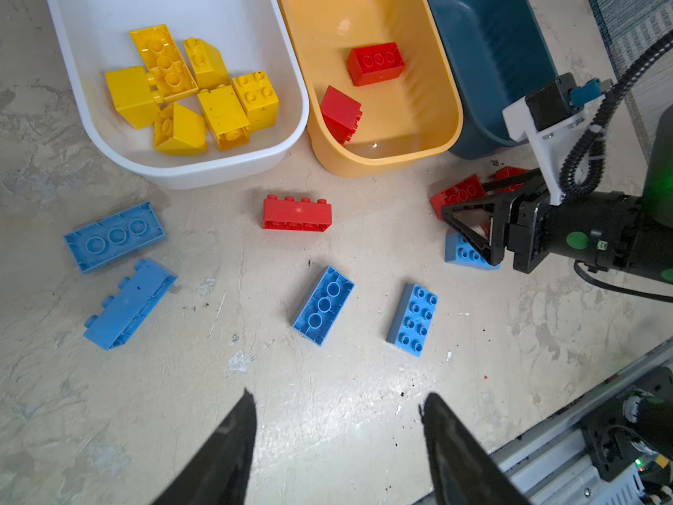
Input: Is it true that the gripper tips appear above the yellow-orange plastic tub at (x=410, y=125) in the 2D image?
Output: No
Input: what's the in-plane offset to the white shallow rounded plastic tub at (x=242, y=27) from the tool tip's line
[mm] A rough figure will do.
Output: Left 107 millimetres and up 147 millimetres
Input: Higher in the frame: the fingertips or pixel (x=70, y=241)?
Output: Pixel (x=70, y=241)
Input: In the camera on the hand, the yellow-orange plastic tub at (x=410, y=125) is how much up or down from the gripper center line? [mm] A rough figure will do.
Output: Up 55 millimetres
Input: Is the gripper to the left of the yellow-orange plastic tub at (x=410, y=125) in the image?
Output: Yes
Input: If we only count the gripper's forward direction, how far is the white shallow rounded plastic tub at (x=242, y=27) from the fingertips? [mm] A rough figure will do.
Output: Roughly 304 millimetres
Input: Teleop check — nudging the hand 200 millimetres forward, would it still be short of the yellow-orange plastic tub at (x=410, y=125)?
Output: Yes
